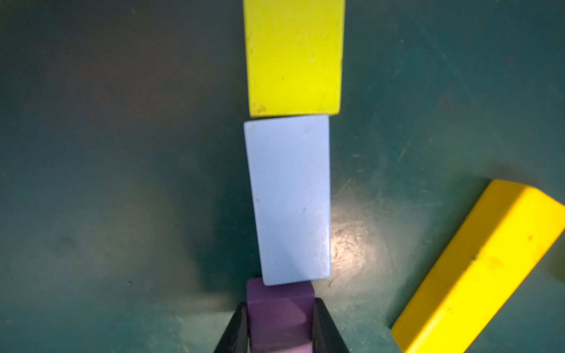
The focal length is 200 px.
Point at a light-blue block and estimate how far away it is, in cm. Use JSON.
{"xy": [287, 143], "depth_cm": 6.7}
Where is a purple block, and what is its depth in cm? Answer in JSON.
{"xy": [279, 305], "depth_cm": 8.2}
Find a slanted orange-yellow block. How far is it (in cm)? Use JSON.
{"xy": [513, 226], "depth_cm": 8.3}
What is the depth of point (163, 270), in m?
0.09
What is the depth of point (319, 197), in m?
0.07
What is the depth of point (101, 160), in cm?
7.7
